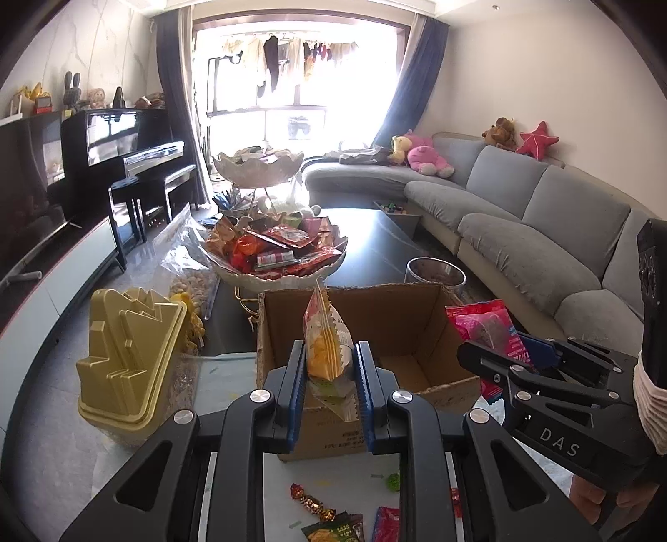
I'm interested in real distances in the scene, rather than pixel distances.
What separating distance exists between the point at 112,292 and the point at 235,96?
4167 mm

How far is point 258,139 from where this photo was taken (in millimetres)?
3493

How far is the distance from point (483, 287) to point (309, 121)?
3.575m

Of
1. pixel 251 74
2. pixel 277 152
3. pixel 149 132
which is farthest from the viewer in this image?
pixel 251 74

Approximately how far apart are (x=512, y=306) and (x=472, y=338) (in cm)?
102.7

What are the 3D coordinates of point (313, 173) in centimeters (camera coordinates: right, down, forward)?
(-12.6, -80.5, 174.8)

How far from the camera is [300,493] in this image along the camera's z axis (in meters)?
0.211

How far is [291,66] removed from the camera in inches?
87.13

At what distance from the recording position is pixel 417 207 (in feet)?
5.405

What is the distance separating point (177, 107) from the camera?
1681 millimetres

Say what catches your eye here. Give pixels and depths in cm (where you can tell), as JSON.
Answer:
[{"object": "pouch", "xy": [323, 342], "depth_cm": 10.6}, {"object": "box", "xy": [363, 329], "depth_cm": 33.6}, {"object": "window", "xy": [292, 63]}]

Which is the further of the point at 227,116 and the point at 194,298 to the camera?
the point at 227,116

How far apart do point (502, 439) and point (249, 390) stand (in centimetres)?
34.7

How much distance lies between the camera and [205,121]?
117.73 inches

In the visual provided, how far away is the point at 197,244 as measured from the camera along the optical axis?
1.628 feet

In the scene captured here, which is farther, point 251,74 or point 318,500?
point 251,74

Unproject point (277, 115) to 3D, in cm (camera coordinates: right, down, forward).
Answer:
(-82.9, -264.1, 334.9)

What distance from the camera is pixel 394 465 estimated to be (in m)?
0.251
